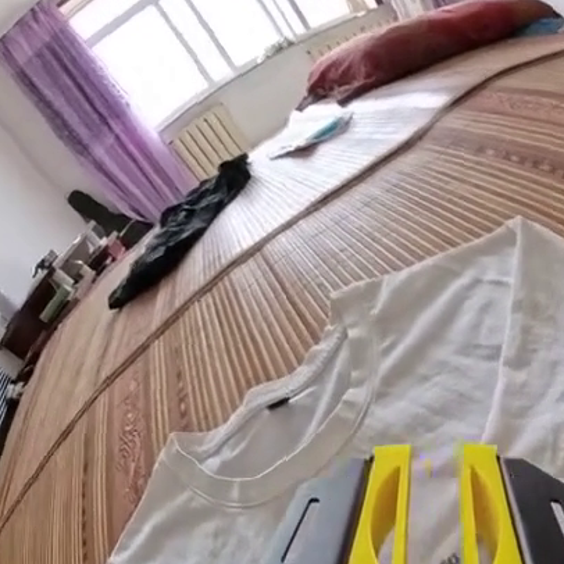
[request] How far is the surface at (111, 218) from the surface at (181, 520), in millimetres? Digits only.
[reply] 3940
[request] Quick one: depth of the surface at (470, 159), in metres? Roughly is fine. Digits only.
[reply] 0.48
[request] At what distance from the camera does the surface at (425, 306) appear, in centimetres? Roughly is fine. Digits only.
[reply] 32
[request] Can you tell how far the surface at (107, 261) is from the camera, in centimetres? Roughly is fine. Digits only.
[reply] 247
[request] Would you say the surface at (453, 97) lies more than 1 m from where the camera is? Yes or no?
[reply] no
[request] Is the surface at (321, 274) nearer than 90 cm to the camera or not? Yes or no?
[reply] yes
